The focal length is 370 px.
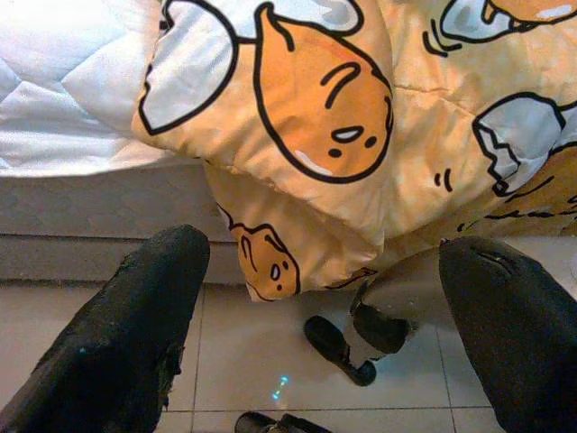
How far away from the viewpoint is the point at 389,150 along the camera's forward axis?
1.092 feet

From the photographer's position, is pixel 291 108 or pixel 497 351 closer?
pixel 497 351

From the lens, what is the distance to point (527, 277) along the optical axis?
0.076 metres

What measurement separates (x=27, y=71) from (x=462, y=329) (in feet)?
1.374

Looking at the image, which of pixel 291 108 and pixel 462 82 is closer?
pixel 291 108

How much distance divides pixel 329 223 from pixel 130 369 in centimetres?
28.1

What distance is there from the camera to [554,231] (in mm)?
546

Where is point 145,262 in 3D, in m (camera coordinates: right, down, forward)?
(-0.030, 0.009, 0.076)

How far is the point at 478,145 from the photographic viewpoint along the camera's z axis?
1.293 feet

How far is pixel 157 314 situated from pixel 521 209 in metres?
0.524

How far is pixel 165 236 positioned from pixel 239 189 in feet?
1.008

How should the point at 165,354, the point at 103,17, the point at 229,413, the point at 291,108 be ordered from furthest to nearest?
the point at 229,413
the point at 103,17
the point at 291,108
the point at 165,354

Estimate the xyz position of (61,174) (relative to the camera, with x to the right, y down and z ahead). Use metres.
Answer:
(-0.243, -0.046, 0.388)

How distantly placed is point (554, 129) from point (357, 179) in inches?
9.55

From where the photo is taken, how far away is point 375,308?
53.8 centimetres

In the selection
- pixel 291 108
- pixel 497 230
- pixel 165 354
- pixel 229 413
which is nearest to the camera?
pixel 165 354

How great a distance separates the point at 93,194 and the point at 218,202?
15.9 centimetres

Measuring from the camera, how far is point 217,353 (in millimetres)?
786

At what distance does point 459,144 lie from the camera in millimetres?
390

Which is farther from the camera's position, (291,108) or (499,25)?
(499,25)

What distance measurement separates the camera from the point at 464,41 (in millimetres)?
384

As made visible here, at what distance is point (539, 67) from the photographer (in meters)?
0.376

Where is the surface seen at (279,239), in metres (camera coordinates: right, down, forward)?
(-0.014, 0.024, 0.413)
